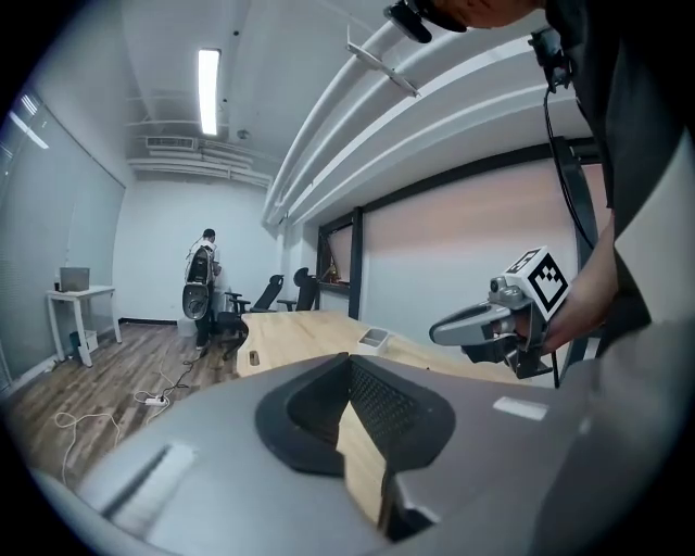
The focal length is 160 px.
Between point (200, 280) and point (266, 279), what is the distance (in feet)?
4.684

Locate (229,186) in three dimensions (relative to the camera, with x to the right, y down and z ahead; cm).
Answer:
(-227.9, -174.8, 257.0)

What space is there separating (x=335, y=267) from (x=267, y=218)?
5.669 feet

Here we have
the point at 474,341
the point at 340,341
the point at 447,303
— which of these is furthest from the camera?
the point at 447,303

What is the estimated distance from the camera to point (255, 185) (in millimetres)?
2873

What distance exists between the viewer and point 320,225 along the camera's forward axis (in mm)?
2483

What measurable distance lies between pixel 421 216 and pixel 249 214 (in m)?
3.106

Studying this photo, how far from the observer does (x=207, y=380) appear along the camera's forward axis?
1129 millimetres

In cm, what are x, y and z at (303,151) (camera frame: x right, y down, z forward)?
(-34.7, -100.9, 112.2)

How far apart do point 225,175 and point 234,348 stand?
115.03 inches

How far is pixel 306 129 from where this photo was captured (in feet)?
2.918

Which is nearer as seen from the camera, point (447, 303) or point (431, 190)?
point (447, 303)

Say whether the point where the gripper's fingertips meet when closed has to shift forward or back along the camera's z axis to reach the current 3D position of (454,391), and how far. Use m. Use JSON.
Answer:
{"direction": "back", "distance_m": 0.061}

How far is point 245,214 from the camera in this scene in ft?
9.215

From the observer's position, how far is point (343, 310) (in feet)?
6.700

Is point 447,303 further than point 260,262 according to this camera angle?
No

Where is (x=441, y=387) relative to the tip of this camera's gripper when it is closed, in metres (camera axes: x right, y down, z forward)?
(0.031, -0.008, -0.056)

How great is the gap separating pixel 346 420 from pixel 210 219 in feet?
11.585

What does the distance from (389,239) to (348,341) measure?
1026 millimetres

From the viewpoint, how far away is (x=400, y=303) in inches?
52.29

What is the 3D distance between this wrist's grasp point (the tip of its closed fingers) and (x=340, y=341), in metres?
0.708

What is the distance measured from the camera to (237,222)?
2.717 metres

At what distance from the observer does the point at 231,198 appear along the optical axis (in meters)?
2.622

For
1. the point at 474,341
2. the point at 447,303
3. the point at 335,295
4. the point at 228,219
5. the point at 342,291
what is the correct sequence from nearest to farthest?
the point at 474,341, the point at 447,303, the point at 342,291, the point at 335,295, the point at 228,219

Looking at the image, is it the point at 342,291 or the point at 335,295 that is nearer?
the point at 342,291

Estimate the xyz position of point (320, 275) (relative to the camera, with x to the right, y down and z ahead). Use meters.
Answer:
(-0.398, -0.003, 2.538)

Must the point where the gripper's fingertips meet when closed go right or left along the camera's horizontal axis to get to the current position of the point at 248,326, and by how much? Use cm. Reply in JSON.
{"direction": "left", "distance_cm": 58.0}
